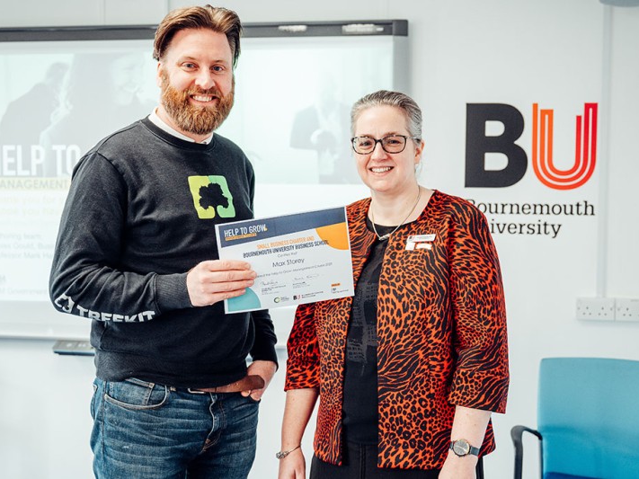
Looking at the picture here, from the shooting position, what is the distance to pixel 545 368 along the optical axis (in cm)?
277

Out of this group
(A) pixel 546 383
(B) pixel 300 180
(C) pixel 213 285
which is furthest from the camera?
(B) pixel 300 180

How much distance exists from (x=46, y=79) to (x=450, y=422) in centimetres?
270

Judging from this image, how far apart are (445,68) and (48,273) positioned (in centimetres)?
217

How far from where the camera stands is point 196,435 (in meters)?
1.77

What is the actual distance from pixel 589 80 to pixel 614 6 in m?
0.33

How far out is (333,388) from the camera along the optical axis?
5.65ft

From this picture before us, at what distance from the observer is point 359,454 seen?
1691 millimetres

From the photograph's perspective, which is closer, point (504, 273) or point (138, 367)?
point (138, 367)

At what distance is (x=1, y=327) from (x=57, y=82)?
4.17 ft

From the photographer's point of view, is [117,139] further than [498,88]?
No

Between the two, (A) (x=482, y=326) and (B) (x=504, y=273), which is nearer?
(A) (x=482, y=326)

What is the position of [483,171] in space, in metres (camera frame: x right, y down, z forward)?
(0.75, -0.31, 3.20)

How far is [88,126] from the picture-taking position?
3.40 meters

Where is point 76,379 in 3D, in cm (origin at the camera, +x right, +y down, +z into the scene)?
(-124, 71, 352)

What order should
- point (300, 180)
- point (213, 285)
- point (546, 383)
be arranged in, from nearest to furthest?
point (213, 285) < point (546, 383) < point (300, 180)

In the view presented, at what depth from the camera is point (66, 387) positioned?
3.53 metres

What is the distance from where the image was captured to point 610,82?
3.11 m

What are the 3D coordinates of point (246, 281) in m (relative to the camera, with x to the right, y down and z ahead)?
(-0.17, 0.10, 1.65)

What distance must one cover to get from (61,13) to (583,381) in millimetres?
2955

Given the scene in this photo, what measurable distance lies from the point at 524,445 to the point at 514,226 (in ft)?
3.40

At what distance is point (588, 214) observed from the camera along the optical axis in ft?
10.4

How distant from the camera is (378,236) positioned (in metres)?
1.75
